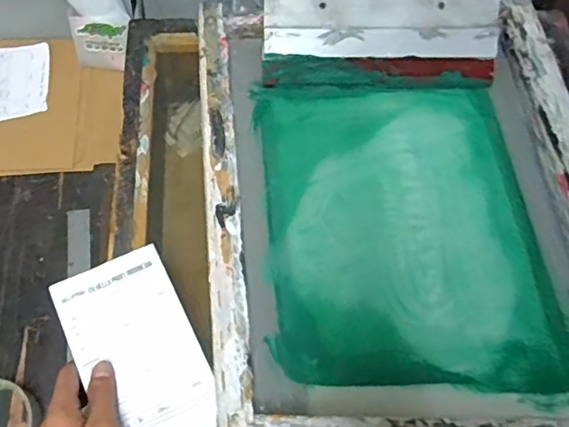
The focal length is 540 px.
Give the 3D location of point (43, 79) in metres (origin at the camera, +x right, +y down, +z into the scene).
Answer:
(-0.356, -0.201, 0.749)

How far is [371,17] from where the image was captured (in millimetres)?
593

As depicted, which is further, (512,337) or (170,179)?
(170,179)

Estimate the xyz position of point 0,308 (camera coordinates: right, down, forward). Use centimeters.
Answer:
(-34.5, 11.8, 61.6)

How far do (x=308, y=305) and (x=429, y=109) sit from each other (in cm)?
25.2

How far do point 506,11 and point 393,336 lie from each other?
1.217 ft

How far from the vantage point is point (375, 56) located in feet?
1.997

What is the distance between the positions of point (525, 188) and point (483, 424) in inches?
9.86

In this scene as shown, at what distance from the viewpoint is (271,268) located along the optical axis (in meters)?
0.518

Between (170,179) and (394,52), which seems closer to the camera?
(394,52)

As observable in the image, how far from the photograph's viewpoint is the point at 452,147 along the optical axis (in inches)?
23.43

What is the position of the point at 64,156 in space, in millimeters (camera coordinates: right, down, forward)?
(-305, -78, 710)

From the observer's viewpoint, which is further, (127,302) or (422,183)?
(422,183)

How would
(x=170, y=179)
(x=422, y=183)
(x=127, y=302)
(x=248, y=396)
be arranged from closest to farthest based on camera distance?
1. (x=248, y=396)
2. (x=127, y=302)
3. (x=422, y=183)
4. (x=170, y=179)

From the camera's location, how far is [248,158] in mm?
550

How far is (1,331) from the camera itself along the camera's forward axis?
608 mm

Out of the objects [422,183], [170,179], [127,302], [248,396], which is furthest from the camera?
[170,179]

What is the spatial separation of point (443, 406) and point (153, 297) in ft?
0.842

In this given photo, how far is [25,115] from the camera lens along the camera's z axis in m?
0.733

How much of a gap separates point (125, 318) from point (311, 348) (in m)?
0.167

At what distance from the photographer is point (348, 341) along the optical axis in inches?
19.79

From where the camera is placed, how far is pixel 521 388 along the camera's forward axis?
1.667 ft

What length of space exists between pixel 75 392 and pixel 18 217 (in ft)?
1.050
